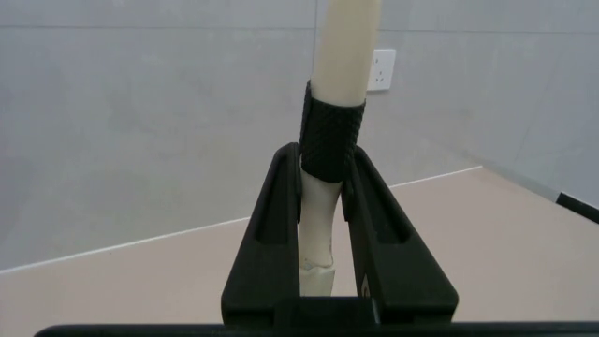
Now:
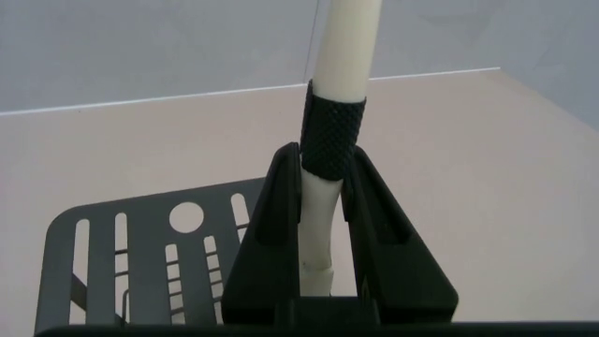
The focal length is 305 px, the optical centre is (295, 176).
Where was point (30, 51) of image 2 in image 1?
[82, 210]
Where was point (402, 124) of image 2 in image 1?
hidden
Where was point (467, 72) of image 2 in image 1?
[452, 173]
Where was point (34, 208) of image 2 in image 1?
out of view
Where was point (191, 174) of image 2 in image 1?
[208, 305]
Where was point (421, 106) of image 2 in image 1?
[413, 212]
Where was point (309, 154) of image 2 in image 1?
on the gripper
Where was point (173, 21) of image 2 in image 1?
[193, 174]
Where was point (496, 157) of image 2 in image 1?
[490, 257]
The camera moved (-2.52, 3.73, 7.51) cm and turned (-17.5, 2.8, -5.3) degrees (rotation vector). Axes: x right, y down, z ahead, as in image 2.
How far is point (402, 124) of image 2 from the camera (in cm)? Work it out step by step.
Same point in image 1: hidden, so can't triangulate
Depth by eye ~ 55.0 cm
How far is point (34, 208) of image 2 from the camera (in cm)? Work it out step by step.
Same point in image 1: out of view, so can't triangulate
Depth by eye ~ 33.9 cm
